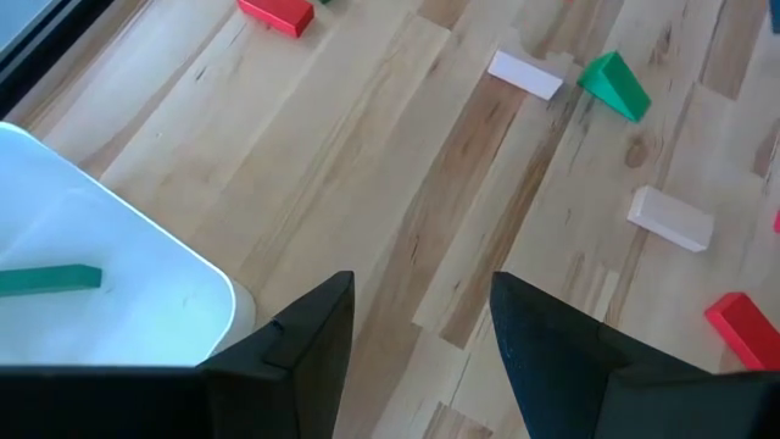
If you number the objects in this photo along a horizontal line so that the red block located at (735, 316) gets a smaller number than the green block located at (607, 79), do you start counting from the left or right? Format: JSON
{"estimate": "right"}
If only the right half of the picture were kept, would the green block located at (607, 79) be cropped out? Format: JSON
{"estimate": "no"}
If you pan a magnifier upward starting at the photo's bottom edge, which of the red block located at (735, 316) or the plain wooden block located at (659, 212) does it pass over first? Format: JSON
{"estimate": "the red block"}
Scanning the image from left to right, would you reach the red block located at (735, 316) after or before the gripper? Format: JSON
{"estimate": "after"}
